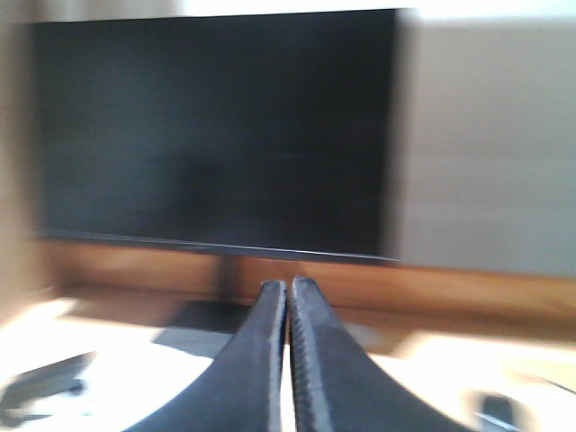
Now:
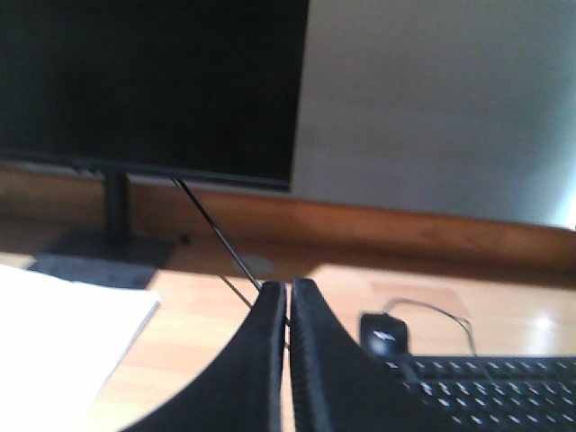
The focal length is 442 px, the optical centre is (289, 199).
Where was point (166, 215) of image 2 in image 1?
hidden
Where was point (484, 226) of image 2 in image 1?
out of view
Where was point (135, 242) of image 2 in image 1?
[244, 312]
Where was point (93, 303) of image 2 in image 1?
hidden
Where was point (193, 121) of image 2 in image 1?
[294, 204]
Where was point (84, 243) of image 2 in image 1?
[200, 314]
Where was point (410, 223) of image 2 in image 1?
[526, 287]
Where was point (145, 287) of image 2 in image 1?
hidden
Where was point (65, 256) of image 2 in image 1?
[185, 329]
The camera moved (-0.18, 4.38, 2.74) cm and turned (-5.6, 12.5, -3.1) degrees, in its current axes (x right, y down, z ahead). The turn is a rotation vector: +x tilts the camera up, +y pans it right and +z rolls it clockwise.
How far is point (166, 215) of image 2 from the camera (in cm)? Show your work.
Match in image 1: hidden, so can't triangulate
Depth ~ 78.8 cm
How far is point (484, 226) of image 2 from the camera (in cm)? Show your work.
Match in image 1: out of view, so can't triangulate
Depth ~ 81.1 cm
